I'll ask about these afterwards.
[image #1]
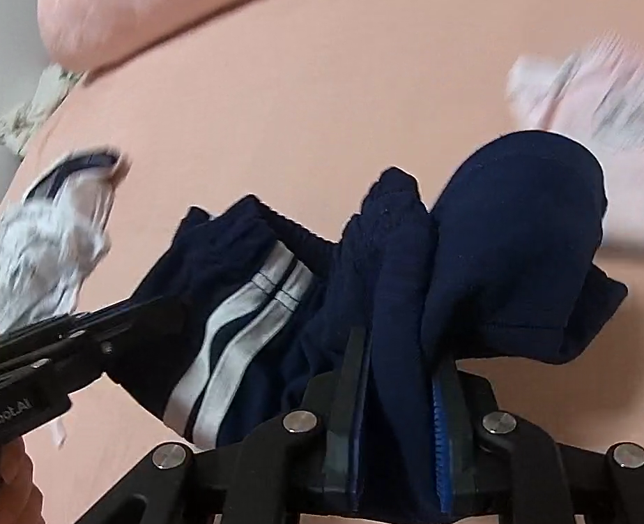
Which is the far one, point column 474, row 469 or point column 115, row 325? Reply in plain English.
Out of point column 474, row 469 and point column 115, row 325, the one further from the camera is point column 115, row 325.

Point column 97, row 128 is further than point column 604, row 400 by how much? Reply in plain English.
Point column 97, row 128 is farther from the camera than point column 604, row 400 by 64.3 cm.

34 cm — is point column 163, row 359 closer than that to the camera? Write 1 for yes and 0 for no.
1

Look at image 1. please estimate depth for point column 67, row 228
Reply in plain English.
From the look of it, point column 67, row 228 is 52.2 cm from the camera.

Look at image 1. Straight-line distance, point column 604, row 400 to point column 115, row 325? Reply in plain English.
Measured point to point, point column 604, row 400 and point column 115, row 325 are 26.4 cm apart.

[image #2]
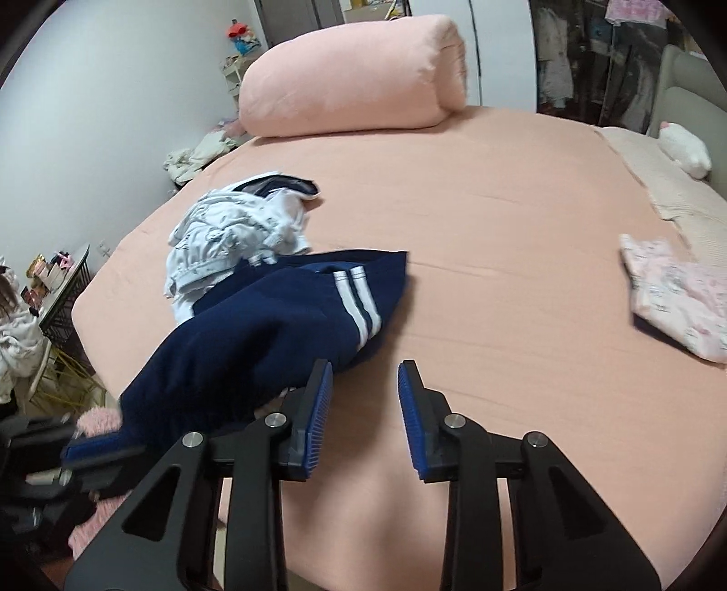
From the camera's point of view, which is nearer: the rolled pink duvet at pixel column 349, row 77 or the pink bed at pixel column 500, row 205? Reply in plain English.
Weighing the rolled pink duvet at pixel column 349, row 77 against the pink bed at pixel column 500, row 205 for camera distance, the nearer is the pink bed.

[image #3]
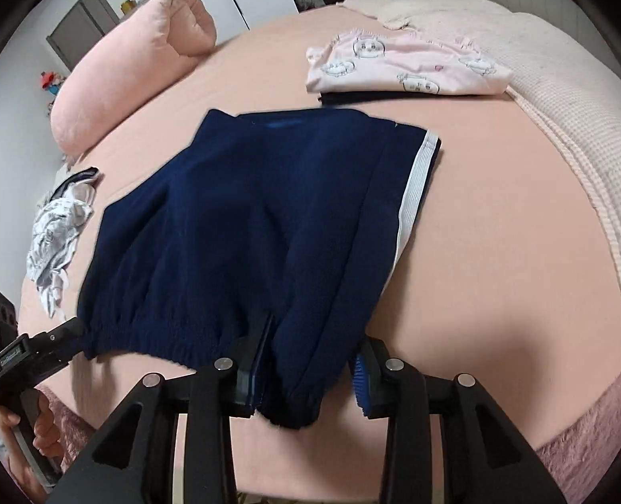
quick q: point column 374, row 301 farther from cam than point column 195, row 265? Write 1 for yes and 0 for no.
0

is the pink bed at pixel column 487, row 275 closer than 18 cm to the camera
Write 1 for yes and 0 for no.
1

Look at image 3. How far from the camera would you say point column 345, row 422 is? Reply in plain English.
Measured from the camera, point column 345, row 422 is 10.4 cm away.

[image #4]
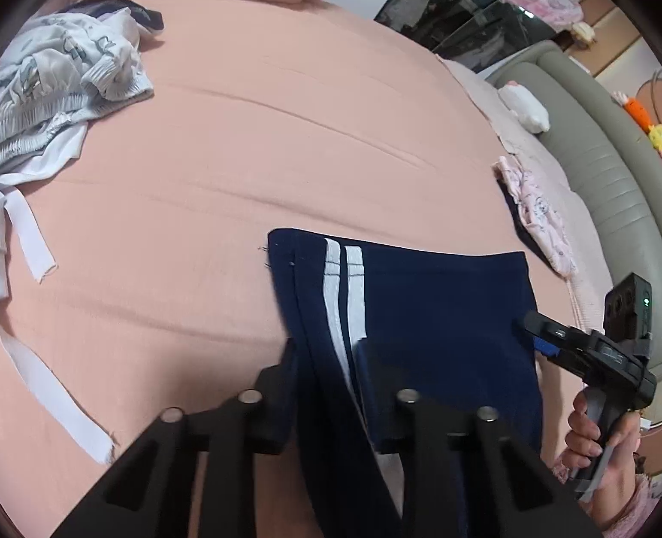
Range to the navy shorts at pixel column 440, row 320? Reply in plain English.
The camera sees the navy shorts at pixel column 440, row 320 at a depth of 15.2 cm.

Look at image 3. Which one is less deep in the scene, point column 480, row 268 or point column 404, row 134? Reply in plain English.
For point column 480, row 268 versus point column 404, row 134, closer to the camera is point column 480, row 268.

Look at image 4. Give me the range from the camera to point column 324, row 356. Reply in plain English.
Point column 324, row 356 lies at roughly 11.6 cm from the camera.

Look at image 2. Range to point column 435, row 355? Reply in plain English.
The scene depth at point column 435, row 355 is 26.4 cm.

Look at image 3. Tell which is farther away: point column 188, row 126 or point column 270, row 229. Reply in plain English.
Depth comparison of point column 188, row 126 and point column 270, row 229: the farther is point column 188, row 126.

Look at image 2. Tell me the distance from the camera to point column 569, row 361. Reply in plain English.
The camera's distance to point column 569, row 361 comes out to 22.0 cm.

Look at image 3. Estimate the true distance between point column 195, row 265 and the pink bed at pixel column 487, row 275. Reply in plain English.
Between point column 195, row 265 and the pink bed at pixel column 487, row 275, the distance is 18.1 cm.

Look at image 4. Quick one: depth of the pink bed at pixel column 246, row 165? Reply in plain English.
From the look of it, the pink bed at pixel column 246, row 165 is 15.4 cm from the camera.

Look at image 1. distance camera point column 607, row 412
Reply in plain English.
The camera sees point column 607, row 412 at a depth of 19.0 cm.

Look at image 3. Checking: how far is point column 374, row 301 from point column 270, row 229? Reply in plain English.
Straight-line distance, point column 374, row 301 to point column 270, row 229: 7.7 cm.

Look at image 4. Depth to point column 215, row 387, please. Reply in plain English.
Point column 215, row 387 lies at roughly 9.9 cm from the camera.

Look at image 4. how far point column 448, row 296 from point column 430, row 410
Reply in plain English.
Measured in 3D, the distance from point column 448, row 296 to point column 430, row 410 is 11.2 cm.

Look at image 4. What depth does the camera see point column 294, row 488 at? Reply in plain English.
In camera coordinates, point column 294, row 488 has a depth of 9.1 cm.

